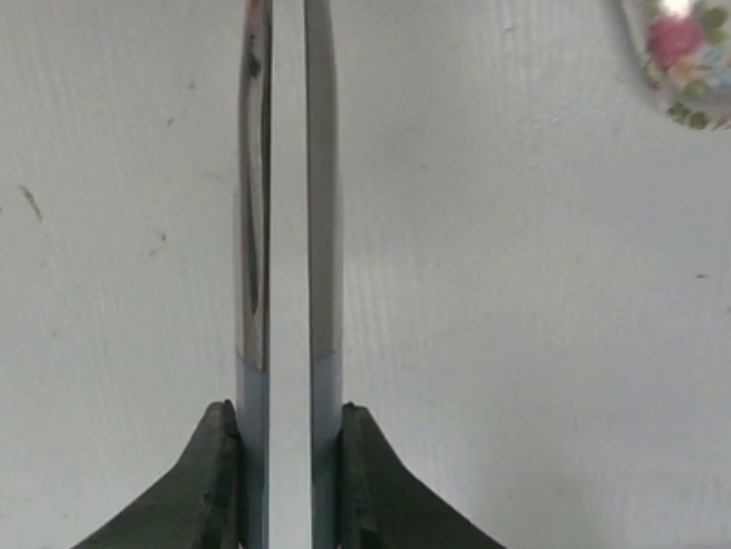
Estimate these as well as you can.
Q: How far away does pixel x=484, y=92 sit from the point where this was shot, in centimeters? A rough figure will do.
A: 29 cm
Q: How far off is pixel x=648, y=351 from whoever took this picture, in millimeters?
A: 321 mm
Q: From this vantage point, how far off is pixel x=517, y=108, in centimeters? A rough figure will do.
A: 29 cm
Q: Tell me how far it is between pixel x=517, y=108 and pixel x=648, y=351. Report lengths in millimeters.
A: 115 mm
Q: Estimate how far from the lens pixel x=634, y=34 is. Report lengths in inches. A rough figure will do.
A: 10 in
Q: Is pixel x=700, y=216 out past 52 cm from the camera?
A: No
